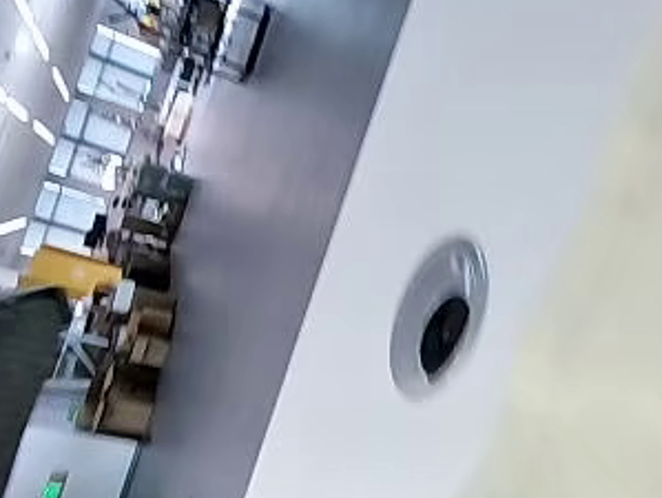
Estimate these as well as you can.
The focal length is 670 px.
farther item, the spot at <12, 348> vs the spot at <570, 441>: the spot at <570, 441>
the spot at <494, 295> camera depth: 230 millimeters
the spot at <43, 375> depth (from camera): 96 millimeters
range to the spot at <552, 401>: 174 millimeters
